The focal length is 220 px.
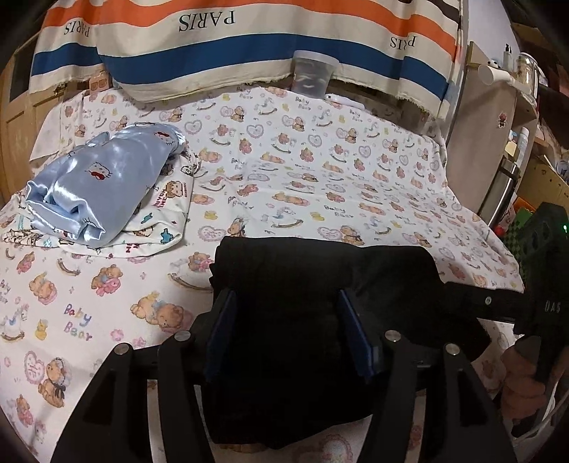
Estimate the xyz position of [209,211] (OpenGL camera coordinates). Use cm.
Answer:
(-8.6, 3.1, -24.4)

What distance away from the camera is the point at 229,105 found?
0.38m

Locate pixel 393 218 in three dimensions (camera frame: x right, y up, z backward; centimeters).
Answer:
(17.5, 3.2, -31.5)

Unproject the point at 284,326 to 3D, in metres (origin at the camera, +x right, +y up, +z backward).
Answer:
(0.001, -0.049, -0.113)

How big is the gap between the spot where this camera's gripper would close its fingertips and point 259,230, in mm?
94

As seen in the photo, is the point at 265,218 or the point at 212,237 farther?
the point at 265,218

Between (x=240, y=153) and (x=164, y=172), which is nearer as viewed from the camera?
(x=164, y=172)

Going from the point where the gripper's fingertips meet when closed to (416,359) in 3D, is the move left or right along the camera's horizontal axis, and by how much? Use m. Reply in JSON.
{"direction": "right", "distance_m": 0.049}

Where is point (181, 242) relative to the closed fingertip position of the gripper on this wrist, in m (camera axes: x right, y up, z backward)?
(-0.097, 0.031, -0.061)

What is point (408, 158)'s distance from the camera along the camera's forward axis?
0.50 m

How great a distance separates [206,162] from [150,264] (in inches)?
10.81

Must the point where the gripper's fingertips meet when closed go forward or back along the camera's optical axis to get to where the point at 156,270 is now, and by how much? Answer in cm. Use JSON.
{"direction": "forward", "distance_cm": 2.8}

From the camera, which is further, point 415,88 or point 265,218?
point 415,88

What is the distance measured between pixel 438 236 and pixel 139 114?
62.6cm

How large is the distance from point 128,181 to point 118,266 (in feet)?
0.29

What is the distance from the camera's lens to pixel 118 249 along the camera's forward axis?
15.6cm

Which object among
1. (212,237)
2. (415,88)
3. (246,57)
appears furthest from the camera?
(415,88)

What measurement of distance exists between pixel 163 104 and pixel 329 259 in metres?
0.45

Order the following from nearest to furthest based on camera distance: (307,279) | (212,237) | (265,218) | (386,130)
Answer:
(307,279)
(212,237)
(265,218)
(386,130)

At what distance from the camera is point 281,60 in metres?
0.35

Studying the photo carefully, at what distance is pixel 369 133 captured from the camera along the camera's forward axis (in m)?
0.46

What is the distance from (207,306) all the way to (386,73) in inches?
24.74

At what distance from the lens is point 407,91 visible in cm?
36.3

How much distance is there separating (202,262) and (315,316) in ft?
0.36

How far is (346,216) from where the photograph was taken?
0.924 feet

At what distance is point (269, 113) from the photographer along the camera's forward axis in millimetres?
404

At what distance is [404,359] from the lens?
0.06m
